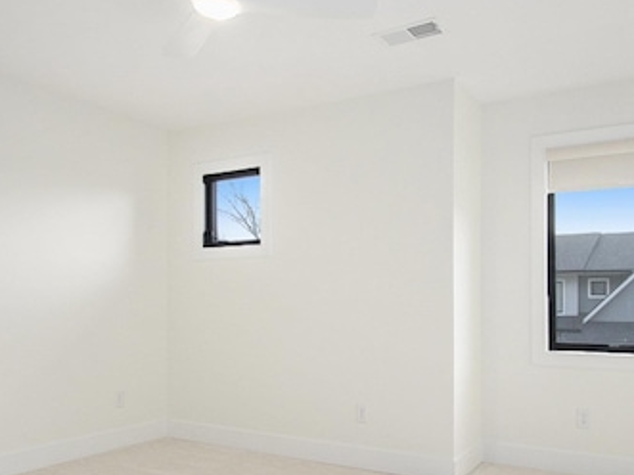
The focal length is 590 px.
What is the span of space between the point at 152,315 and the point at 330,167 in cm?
203

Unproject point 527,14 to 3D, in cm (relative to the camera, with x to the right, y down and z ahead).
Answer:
(108, -113, 312)

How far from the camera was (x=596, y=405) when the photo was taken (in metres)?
3.84

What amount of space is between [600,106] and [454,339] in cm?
186

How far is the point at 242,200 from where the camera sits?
5.02m

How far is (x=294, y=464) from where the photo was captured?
4.15 m

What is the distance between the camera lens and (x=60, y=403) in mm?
4244

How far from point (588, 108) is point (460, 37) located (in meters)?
1.29

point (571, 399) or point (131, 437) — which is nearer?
point (571, 399)

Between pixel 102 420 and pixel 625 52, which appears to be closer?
pixel 625 52

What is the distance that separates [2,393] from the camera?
12.8ft

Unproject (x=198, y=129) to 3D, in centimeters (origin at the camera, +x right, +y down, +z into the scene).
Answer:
(-102, -91, 519)

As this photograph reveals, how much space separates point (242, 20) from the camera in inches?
127

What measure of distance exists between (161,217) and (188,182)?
394 mm

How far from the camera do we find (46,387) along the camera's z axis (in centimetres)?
417

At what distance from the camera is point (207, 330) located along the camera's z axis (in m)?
4.95

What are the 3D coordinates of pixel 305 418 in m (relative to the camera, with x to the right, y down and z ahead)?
(-0.09, 1.38, 4.36)

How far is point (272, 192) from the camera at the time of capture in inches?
185

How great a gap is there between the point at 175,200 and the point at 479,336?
9.31ft

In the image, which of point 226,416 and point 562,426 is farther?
point 226,416

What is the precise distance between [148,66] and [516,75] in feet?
7.72
